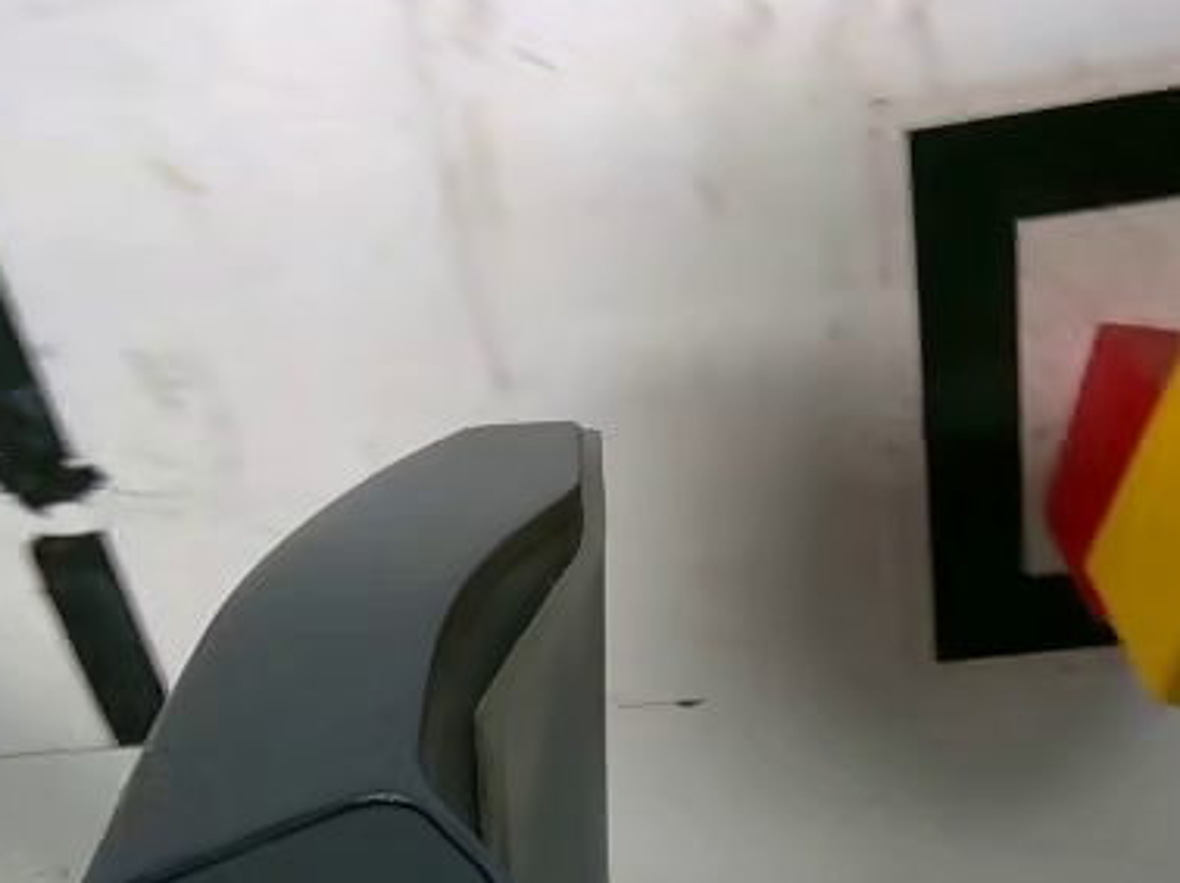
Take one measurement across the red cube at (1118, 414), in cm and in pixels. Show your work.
Actual size ≈ 4.6 cm
Opposite edges: (1069, 569), (1146, 328)
Size in the image = √((1146 - 1069)² + (569 - 328)²) = 253 px
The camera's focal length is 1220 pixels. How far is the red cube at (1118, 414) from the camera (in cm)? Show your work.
Distance = focal length × actual size / size in the image = 1220 × 4.6 / 253 = 22.2 cm
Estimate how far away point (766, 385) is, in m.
0.227
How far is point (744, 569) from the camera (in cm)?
24.6
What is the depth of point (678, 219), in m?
0.214
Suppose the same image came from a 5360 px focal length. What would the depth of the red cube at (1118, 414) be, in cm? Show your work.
Distance = focal length × actual size / size in the image = 5360 × 4.6 / 253 = 97.5 cm
